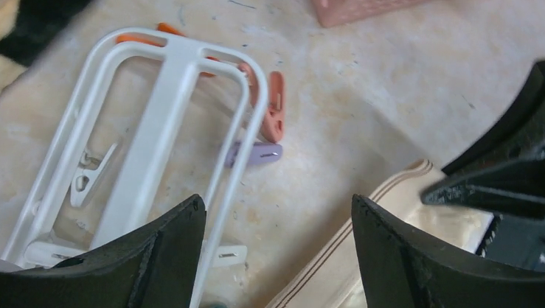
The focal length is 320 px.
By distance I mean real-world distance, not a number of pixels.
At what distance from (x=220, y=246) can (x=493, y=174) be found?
7.87 inches

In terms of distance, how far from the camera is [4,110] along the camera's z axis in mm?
234

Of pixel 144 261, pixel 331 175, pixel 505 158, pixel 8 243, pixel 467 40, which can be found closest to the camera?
pixel 144 261

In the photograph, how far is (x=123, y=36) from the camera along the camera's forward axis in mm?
239

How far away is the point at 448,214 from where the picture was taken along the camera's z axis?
1.015 feet

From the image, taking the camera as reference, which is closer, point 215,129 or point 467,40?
point 215,129

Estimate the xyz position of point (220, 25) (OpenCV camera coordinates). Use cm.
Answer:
(-4.5, -11.3, 28.3)

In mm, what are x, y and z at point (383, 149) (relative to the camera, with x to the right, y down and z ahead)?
(106, -5, 305)

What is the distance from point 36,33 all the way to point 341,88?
0.24 meters

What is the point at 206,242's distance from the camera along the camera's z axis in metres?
0.20

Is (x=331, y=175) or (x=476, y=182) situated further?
(x=331, y=175)

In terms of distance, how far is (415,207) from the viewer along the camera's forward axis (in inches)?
10.20

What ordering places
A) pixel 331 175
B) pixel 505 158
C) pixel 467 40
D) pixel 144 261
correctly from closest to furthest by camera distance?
1. pixel 144 261
2. pixel 505 158
3. pixel 331 175
4. pixel 467 40

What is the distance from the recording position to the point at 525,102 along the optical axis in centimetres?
19.2

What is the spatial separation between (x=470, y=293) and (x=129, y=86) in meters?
0.26

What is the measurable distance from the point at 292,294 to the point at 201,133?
0.14 m

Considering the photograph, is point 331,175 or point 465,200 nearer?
point 465,200

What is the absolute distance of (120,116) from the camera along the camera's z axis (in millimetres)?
253

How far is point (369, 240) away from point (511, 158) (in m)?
0.14

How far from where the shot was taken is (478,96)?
0.34 metres

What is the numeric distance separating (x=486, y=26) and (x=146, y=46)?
1.192 ft

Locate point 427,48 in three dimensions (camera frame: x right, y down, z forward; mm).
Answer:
(163, -112, 334)

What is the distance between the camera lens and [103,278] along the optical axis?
6.3 centimetres
